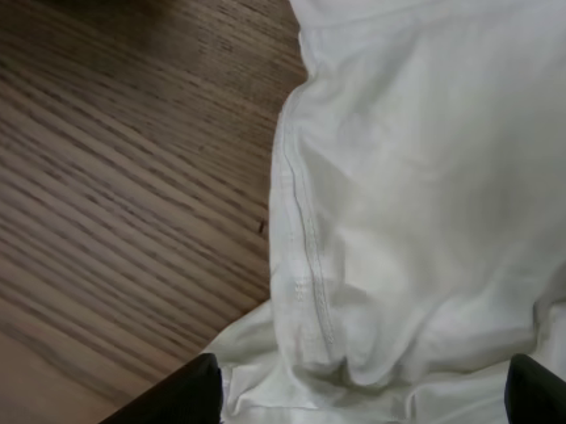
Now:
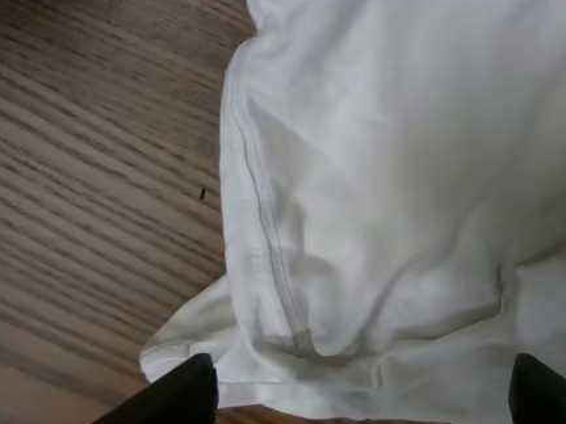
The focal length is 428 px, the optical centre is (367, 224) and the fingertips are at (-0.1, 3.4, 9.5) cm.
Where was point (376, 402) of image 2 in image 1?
out of view
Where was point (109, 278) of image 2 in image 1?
[169, 303]
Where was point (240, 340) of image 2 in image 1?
[281, 365]
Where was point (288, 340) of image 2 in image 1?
[326, 368]
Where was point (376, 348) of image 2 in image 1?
[410, 379]
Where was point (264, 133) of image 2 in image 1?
[313, 171]
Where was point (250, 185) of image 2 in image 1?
[297, 219]
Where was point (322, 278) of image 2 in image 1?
[361, 309]
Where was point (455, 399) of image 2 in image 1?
out of view
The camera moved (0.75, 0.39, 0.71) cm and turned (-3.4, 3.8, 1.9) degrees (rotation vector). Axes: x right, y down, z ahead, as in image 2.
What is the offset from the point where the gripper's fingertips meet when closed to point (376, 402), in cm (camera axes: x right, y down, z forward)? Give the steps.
Same point in image 1: out of view, so can't triangulate
Depth: about 17.6 cm
Right of the camera = (x - centre x) * depth / focal length = (376 - 367) * 17.6 / 428 = 0.4 cm
Down from the camera = (y - centre y) * depth / focal length = (402 - 224) * 17.6 / 428 = 7.3 cm
Offset = (right, down, depth) - fingertips = (0.4, 7.3, 17.6) - (-0.1, 3.4, 9.5) = (0.5, 3.9, 8.1) cm
Would closing now pinch that exact spot? no
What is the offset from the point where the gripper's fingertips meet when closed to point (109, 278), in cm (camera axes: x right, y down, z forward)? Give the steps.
Same point in image 1: (169, 303)
Lens distortion: small
With the camera's turn undone = (169, 303) rotated by (3.4, -3.8, -1.9) degrees = (138, 286)
Parallax in x = 138 - 109 = 29 px
Pixels from centre = 138 - 367 = -229 px
Depth = (focal length * move right - pixels from centre * move ahead) / parallax = (428 * 0.75 - (-229) * 0.71) / 29 = (321 - (-162.59)) / 29 = 483.59 / 29 = 16.7 cm
Right of the camera: about -10.2 cm
Down from the camera: about 2.2 cm
Offset = (right, down, depth) - fingertips = (-10.2, 2.2, 16.7) - (-0.1, 3.4, 9.5) = (-10.1, -1.2, 7.2) cm
Would closing now pinch that exact spot? no
